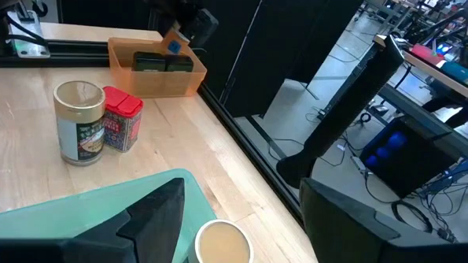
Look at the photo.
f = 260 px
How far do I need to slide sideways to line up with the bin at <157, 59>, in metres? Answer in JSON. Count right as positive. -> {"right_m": -0.127}
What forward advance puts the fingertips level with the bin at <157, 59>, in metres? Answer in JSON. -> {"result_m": 0.415}
